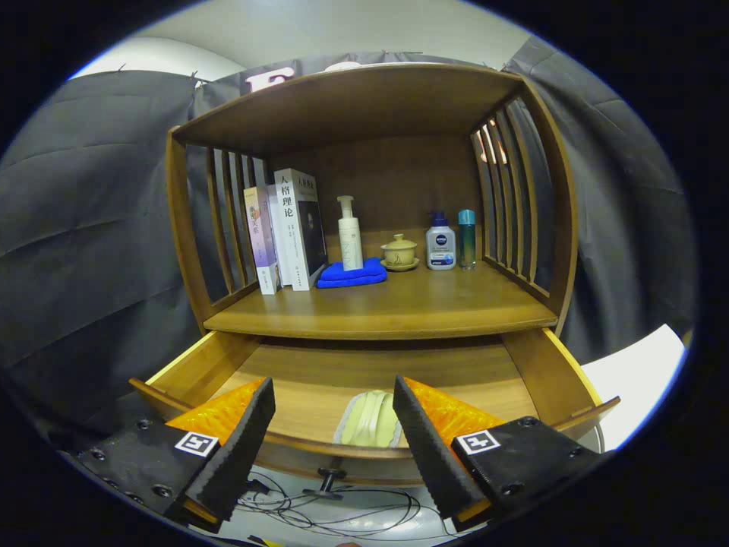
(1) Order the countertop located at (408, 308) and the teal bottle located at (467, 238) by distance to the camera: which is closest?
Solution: The countertop.
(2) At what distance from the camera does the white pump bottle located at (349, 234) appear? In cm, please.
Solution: 51 centimeters, roughly.
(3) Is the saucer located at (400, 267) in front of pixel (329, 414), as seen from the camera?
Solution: no
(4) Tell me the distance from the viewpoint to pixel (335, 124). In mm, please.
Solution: 409 millimeters or so.
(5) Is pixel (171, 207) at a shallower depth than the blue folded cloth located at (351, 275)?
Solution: yes
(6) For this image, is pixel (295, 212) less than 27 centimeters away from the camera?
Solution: no
